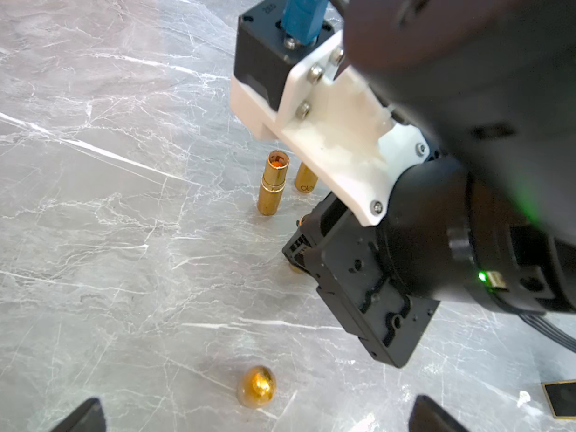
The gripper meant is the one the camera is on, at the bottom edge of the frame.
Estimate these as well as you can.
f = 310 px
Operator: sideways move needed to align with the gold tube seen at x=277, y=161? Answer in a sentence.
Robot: To line the gripper up with the gold tube seen at x=277, y=161, it needs to move 0.013 m to the right.
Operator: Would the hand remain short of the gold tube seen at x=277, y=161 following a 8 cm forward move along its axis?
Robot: yes
